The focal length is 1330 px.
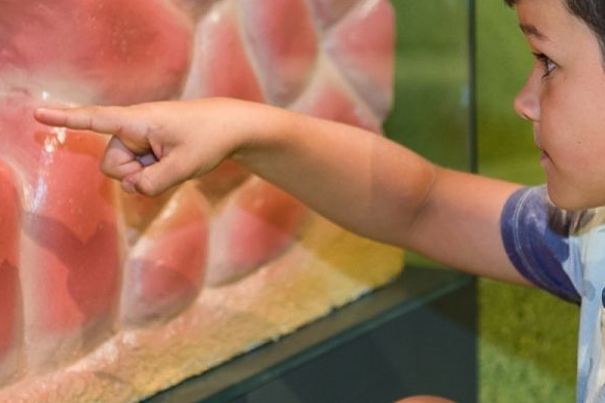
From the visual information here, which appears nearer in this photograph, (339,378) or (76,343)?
(76,343)

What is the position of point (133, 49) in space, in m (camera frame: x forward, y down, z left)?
(1.14, -0.13, 0.15)

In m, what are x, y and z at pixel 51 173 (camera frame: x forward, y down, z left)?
(1.08, -0.02, 0.20)

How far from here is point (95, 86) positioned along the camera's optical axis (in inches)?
44.2

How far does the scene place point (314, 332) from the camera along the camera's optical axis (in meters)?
1.36

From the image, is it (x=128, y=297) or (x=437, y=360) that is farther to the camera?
(x=437, y=360)

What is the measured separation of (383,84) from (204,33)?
31 centimetres

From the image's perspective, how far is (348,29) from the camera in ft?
4.69

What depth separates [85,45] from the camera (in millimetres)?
1105

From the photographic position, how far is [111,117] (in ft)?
3.10

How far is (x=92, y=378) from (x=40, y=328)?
8cm

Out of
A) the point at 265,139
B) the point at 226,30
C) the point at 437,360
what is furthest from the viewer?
the point at 437,360

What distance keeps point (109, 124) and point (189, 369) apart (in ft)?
1.18

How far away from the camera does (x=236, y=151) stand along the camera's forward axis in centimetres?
102

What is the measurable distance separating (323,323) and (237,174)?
7.9 inches

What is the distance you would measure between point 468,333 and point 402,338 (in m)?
0.15

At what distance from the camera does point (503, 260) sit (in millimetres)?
1129

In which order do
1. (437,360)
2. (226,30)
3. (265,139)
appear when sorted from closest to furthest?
(265,139), (226,30), (437,360)

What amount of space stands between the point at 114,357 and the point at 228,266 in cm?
17

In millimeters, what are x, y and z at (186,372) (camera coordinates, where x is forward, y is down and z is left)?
(1230, 157, 106)

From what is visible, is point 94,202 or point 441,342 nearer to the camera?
point 94,202

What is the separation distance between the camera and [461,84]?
1.60m

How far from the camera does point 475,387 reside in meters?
1.57
